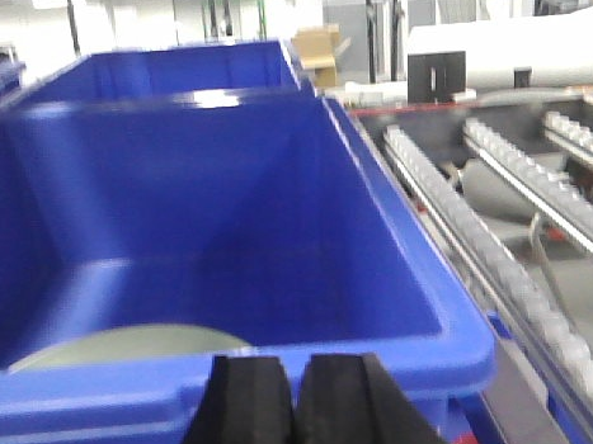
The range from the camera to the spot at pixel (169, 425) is 22.9 centimeters.
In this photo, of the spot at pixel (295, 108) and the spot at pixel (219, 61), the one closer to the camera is the spot at pixel (295, 108).
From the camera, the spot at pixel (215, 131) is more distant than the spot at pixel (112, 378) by 41.9 centimeters.
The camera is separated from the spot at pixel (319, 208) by 69.5 centimeters.
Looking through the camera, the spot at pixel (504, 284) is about 63.5 centimeters away.
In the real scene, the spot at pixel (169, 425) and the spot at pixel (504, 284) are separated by 48.0 centimeters, point to point.
